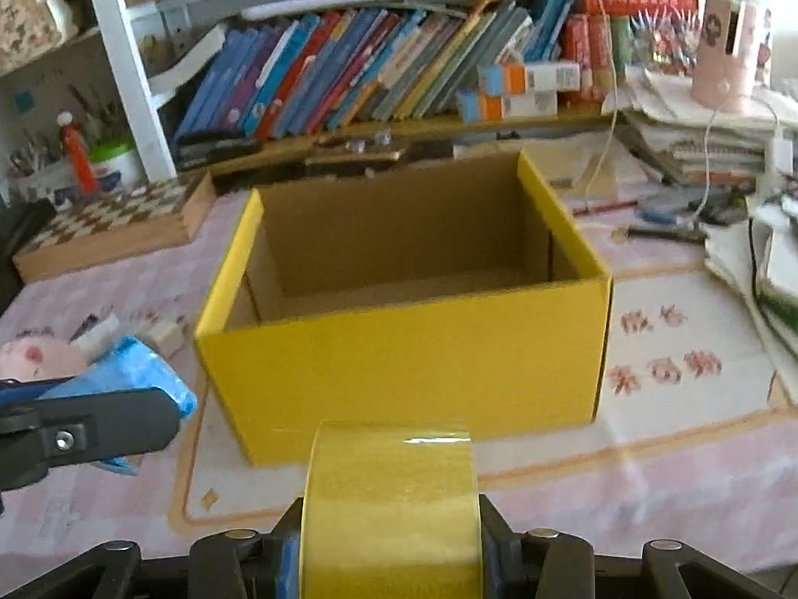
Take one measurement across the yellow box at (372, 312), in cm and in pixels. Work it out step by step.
Physical size ~ 23.3 cm
Opposite edges: (196, 336), (611, 280)
Size in pixels = sqrt((611 - 196)**2 + (336 - 280)**2) = 419 px
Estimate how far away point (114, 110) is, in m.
0.87
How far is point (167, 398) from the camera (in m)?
0.16
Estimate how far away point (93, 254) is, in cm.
66.8
